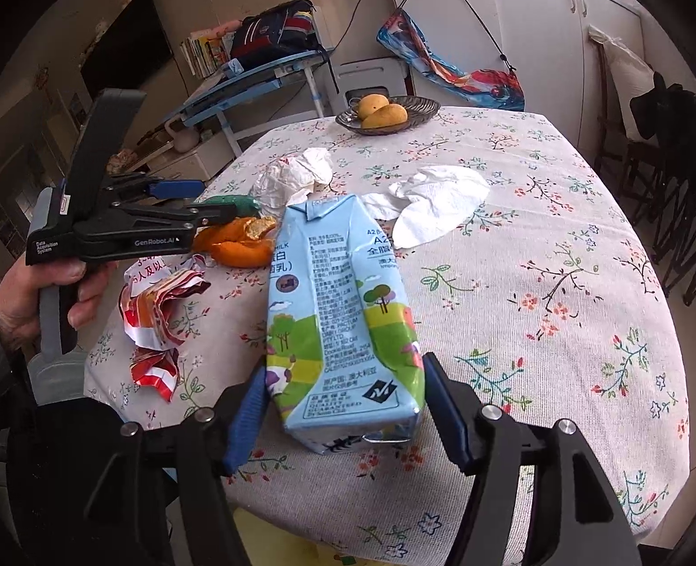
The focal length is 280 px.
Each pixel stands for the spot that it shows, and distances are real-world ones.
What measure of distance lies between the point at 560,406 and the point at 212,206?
10.14 inches

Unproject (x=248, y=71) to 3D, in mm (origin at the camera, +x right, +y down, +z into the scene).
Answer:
(-366, -791, 747)

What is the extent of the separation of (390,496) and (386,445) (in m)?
0.023

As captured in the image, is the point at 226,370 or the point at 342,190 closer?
the point at 226,370

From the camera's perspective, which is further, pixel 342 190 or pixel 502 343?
pixel 342 190

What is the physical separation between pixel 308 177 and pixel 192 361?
0.184 m

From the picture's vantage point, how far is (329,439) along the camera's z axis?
0.090 m

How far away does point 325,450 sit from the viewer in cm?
9.8

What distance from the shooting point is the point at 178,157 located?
1.312 m

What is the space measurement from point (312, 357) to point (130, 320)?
0.156m

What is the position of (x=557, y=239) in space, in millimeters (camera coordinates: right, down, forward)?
(146, -32, 149)

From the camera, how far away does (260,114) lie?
4.396 ft

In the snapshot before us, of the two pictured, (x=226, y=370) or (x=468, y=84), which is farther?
(x=468, y=84)

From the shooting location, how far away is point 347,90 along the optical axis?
1.005 metres

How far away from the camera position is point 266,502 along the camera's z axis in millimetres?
93

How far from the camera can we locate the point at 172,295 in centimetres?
12.6

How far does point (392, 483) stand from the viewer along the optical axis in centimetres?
9.0

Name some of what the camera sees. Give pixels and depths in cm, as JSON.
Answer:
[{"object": "bench", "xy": [247, 88], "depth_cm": 87.4}, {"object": "crushed pale-blue milk carton", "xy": [339, 314], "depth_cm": 10.7}]
